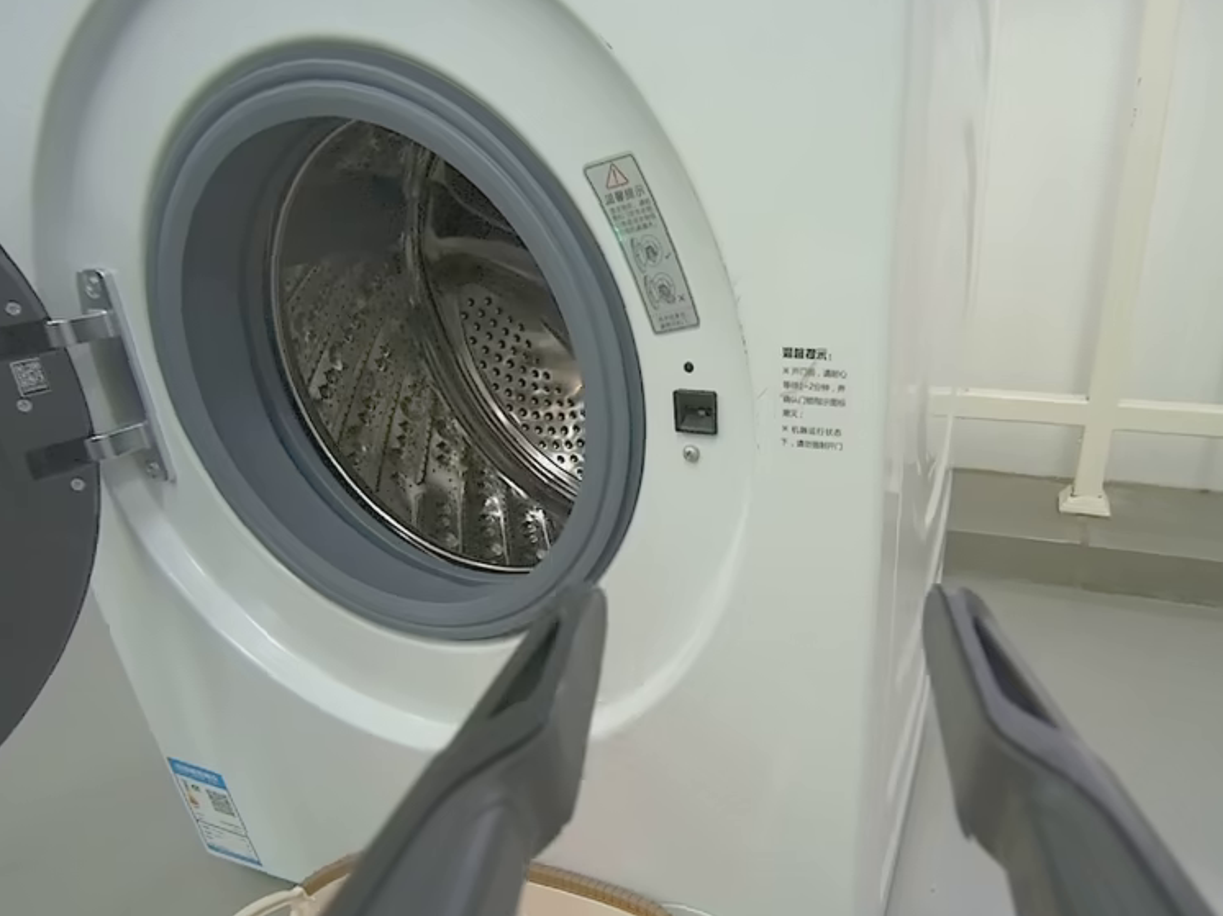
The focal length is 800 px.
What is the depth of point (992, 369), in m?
1.331
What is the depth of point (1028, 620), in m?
1.133
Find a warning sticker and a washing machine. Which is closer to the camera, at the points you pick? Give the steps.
Warning sticker: pixel (618, 181), depth ≈ 37.5 cm
Washing machine: pixel (371, 292), depth ≈ 79.8 cm
Compare the depths: 37.5 < 79.8
Answer: warning sticker
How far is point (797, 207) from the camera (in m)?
0.335
